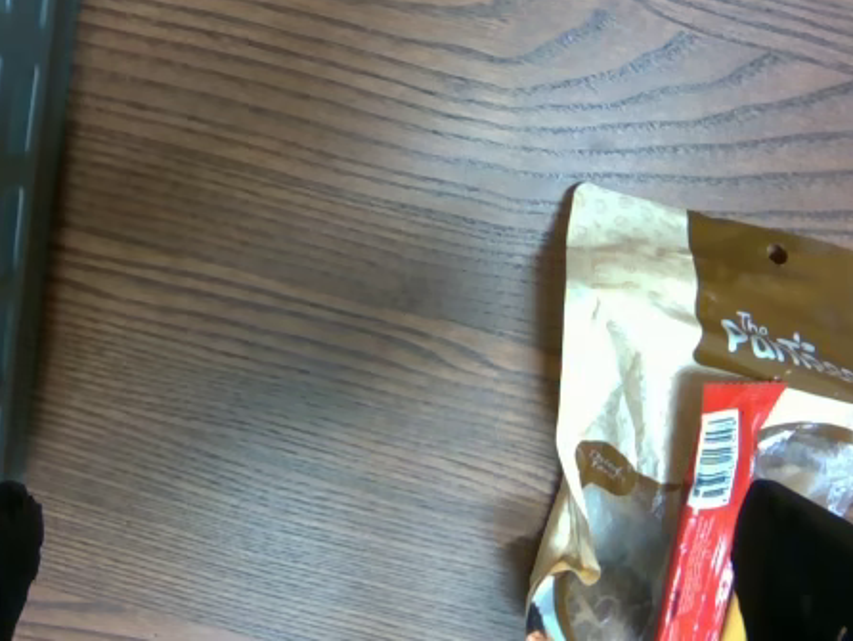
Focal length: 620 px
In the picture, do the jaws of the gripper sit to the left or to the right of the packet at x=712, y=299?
Left
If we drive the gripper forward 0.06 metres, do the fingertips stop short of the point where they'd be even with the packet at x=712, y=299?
Yes
